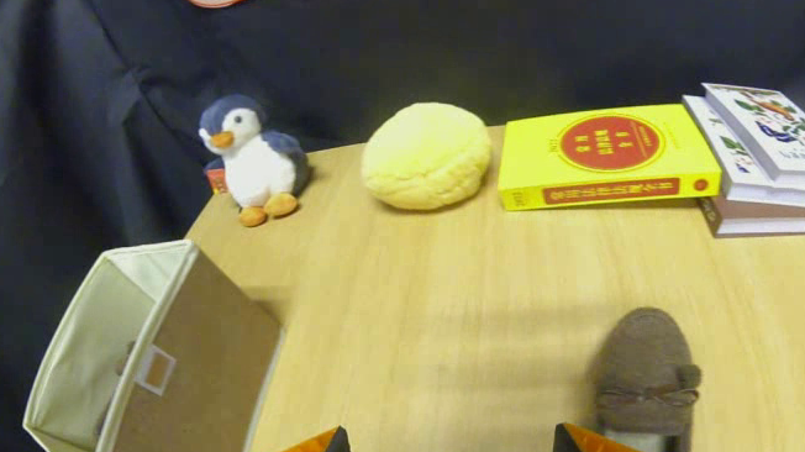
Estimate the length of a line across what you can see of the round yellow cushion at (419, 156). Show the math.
Physical span ≈ 16.2 cm
Edge pixels: (361, 156), (492, 156)
Span in the image = 492 - 361 = 131 px
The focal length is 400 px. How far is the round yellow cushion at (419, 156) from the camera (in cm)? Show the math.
Distance = focal length * physical span / span in the image = 400 * 16.2 / 131 = 49.5 cm
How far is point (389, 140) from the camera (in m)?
0.468
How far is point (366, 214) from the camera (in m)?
0.558
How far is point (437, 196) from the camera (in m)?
0.487
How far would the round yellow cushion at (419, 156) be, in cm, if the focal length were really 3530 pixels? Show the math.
Distance = focal length * physical span / span in the image = 3530 * 16.2 / 131 = 436.5 cm
